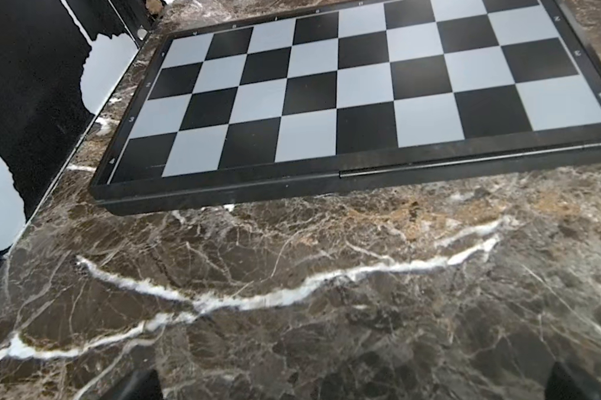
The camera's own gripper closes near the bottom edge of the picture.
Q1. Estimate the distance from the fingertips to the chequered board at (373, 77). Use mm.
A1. around 164 millimeters

